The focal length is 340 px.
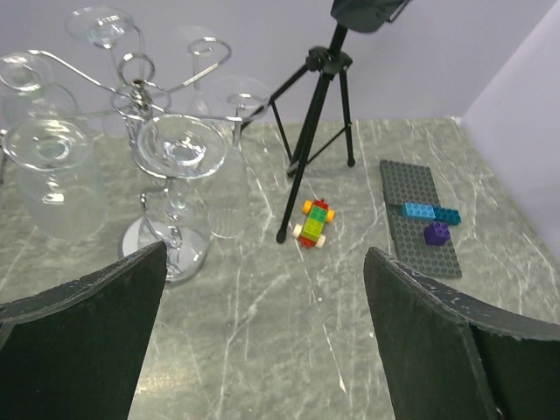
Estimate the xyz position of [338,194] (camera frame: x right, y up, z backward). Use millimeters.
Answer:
(130, 38, -752)

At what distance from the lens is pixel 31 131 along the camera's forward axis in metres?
0.27

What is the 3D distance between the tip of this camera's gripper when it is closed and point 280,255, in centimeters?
49.5

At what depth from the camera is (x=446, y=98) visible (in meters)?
0.94

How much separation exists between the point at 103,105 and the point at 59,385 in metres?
0.74

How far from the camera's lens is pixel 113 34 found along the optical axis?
1.221 ft

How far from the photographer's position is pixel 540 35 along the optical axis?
0.80 metres

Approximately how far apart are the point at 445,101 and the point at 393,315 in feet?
3.29

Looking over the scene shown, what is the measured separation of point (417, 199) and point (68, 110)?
676 millimetres

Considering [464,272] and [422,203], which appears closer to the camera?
[464,272]

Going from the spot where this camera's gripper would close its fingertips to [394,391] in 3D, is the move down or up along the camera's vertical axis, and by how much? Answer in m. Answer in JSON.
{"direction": "down", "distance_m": 0.040}

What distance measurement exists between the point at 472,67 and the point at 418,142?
0.740ft

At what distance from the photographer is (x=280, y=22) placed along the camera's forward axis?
0.65 m

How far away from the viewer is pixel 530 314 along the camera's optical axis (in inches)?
26.65

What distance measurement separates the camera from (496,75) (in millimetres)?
907

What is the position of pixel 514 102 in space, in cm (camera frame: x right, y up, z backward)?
(60.4, 28.1, -86.9)

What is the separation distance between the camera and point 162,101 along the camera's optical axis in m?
0.34

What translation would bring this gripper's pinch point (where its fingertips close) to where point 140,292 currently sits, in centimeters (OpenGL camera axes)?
(-4.3, -1.1, 2.8)

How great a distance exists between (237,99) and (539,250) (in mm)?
803

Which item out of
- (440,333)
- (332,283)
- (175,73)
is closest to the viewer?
(440,333)

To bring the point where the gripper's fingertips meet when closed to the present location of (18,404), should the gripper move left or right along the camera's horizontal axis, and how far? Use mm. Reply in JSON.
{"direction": "left", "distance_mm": 47}

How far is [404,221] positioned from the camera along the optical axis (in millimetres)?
722

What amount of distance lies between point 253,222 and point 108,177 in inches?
11.61

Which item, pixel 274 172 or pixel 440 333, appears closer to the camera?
pixel 440 333

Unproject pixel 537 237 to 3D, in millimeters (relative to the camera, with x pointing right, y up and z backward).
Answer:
(613, -60, -802)

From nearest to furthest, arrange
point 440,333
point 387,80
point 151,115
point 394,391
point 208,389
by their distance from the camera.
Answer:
point 440,333 < point 394,391 < point 151,115 < point 208,389 < point 387,80
